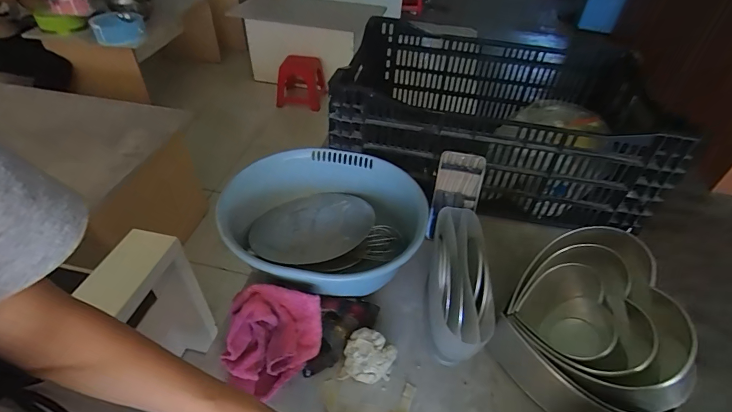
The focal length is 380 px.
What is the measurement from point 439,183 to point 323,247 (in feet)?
0.86

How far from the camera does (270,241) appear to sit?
2.067ft

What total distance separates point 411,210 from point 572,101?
608 mm

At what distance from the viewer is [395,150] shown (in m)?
0.71

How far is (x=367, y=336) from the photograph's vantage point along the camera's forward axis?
1.709 ft

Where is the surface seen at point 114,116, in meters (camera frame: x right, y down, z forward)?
(-0.866, -0.308, 1.322)

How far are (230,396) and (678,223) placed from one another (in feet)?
6.94

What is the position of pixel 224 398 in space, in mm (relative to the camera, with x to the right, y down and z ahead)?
(-134, 182, 364)

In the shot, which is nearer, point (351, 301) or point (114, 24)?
point (351, 301)

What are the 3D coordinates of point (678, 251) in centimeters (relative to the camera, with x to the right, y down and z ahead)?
(140.7, 20.7, 173.0)

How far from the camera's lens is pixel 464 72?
97.6 cm

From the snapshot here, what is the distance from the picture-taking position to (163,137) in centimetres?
129.4

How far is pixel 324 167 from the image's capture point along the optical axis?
714mm

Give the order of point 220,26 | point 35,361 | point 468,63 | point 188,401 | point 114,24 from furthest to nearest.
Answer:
point 220,26
point 114,24
point 468,63
point 188,401
point 35,361

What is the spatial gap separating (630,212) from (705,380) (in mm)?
1161

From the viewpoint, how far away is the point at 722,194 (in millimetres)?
2048

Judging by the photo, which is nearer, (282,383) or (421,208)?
(282,383)

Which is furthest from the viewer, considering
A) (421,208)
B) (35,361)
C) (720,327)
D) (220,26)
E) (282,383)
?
(220,26)

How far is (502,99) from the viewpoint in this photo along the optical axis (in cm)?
97.9

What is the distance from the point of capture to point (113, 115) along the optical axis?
1322 mm

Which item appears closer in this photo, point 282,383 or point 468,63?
point 282,383

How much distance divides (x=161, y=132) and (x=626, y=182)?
1320 millimetres

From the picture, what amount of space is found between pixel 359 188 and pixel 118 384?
46.3cm
